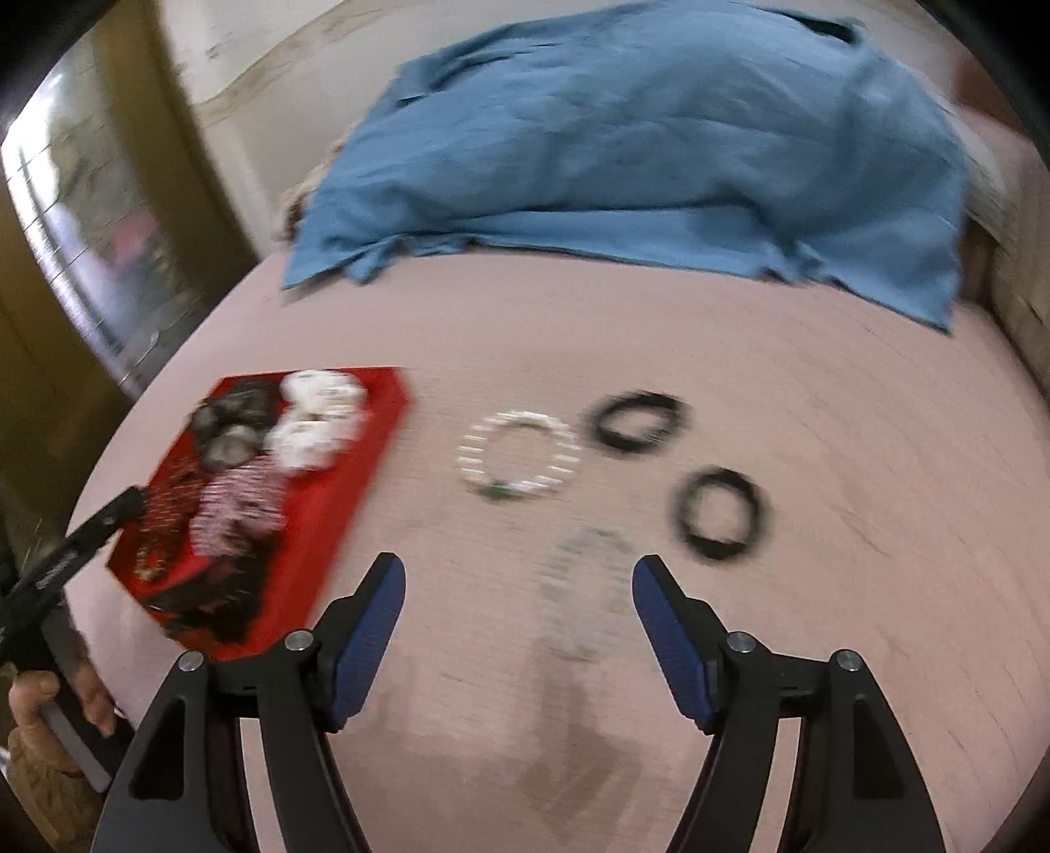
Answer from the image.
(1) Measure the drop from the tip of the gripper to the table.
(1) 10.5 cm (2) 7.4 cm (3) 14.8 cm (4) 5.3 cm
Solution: (2) 7.4 cm
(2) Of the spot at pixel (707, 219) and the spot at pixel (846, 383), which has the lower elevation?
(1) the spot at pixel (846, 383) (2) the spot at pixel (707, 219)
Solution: (1) the spot at pixel (846, 383)
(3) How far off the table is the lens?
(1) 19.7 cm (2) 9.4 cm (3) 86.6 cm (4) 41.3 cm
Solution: (1) 19.7 cm
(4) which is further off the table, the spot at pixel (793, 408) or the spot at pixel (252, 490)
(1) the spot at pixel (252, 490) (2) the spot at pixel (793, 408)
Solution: (1) the spot at pixel (252, 490)
